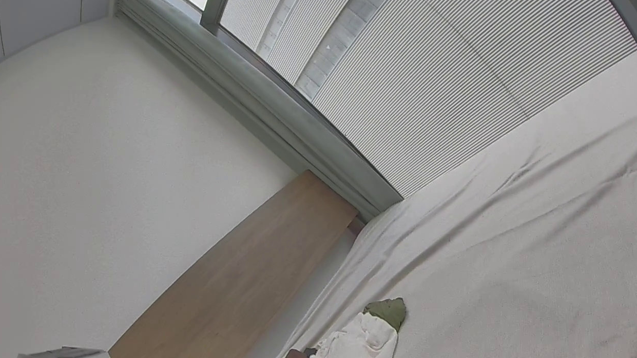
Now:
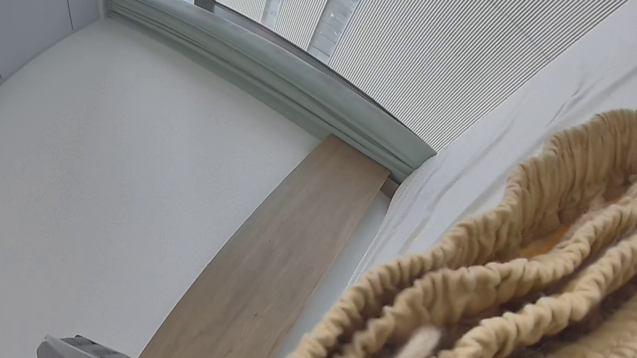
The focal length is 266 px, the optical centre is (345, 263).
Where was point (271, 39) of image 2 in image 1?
[265, 71]
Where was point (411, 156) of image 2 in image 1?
[379, 200]
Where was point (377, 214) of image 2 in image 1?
[341, 250]
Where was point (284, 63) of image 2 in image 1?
[273, 97]
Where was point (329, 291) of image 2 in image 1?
[288, 319]
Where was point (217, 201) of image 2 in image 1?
[192, 220]
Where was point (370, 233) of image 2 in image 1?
[333, 267]
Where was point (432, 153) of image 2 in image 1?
[399, 199]
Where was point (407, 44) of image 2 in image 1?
[388, 97]
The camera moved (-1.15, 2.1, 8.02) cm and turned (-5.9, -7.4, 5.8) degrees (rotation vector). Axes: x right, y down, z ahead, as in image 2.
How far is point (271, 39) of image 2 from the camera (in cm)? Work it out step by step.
In image 1: (265, 71)
Lens distortion: too large to triangulate
Depth ≈ 109.0 cm
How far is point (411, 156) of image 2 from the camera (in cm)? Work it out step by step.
In image 1: (379, 200)
Lens distortion: too large to triangulate
Depth ≈ 125.1 cm
